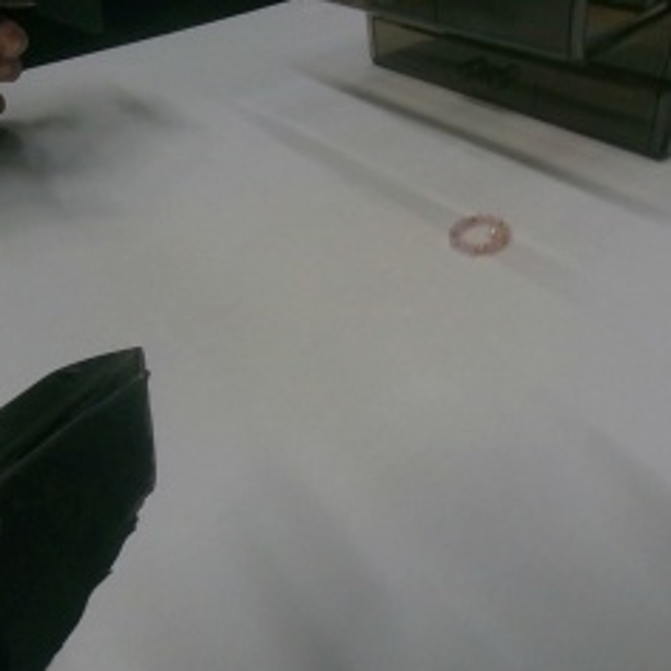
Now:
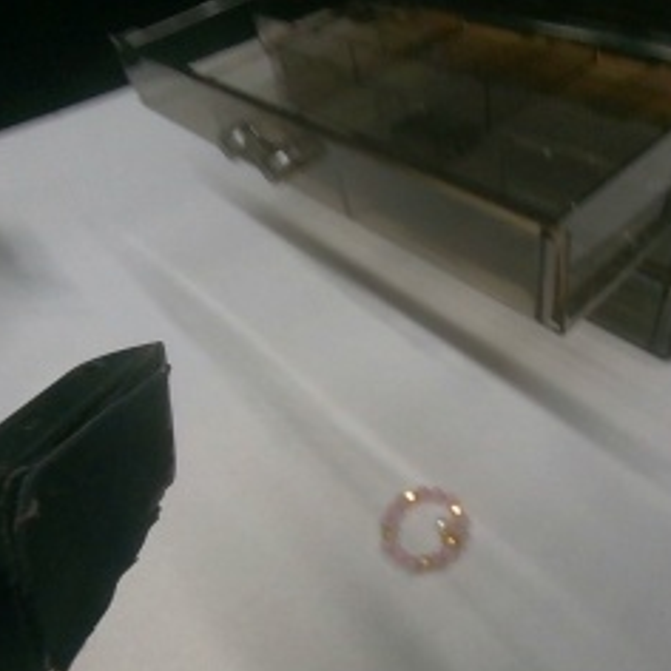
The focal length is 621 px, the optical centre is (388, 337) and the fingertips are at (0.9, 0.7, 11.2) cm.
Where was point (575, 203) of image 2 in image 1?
out of view
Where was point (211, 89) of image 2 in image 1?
out of view
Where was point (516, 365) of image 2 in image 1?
[547, 164]
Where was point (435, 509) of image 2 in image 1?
[488, 226]
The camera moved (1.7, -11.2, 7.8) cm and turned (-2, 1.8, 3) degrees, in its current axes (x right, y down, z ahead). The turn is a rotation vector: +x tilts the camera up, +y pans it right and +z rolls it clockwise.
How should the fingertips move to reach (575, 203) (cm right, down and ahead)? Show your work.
Same point in image 1: out of view, so can't triangulate
Estimated depth ≈ 13.4 cm
Right of the camera = (x − centre x) × depth ÷ focal length = (575 − 388) × 13.4 ÷ 621 = 4.0 cm
Down from the camera = (y − centre y) × depth ÷ focal length = (203 − 337) × 13.4 ÷ 621 = -2.9 cm
From the fingertips = (right, down, depth) − fingertips = (4.0, -2.9, 13.4) − (0.9, 0.7, 11.2) = (3.1, -3.6, 2.2) cm
If I closed now, would that point be between the fingertips? no
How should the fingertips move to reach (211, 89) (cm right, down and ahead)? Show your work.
Same point in image 1: out of view, so can't triangulate
Estimated depth ≈ 21.0 cm
Right of the camera = (x − centre x) × depth ÷ focal length = (211 − 388) × 21.0 ÷ 621 = -6.0 cm
Down from the camera = (y − centre y) × depth ÷ focal length = (89 − 337) × 21.0 ÷ 621 = -8.4 cm
From the fingertips = (right, down, depth) − fingertips = (-6.0, -8.4, 21.0) − (0.9, 0.7, 11.2) = (-6.9, -9.1, 9.8) cm
If I closed now, would that point be between the fingertips? no
